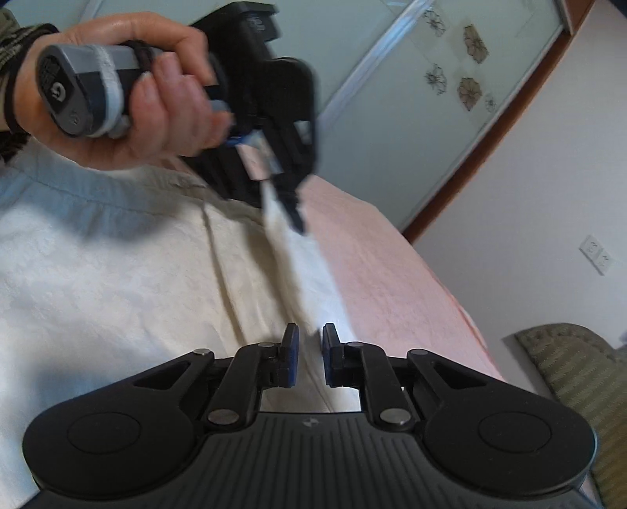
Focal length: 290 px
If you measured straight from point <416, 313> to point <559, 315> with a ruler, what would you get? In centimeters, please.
111.7 cm.

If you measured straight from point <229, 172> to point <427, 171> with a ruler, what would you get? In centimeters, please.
141.0 cm.

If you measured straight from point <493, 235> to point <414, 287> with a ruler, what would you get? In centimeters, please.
112.9 cm.

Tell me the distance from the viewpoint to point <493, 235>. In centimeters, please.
135.3 cm.

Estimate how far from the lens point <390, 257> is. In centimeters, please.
57.6 cm.

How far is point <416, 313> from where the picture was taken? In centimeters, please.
47.1 cm.

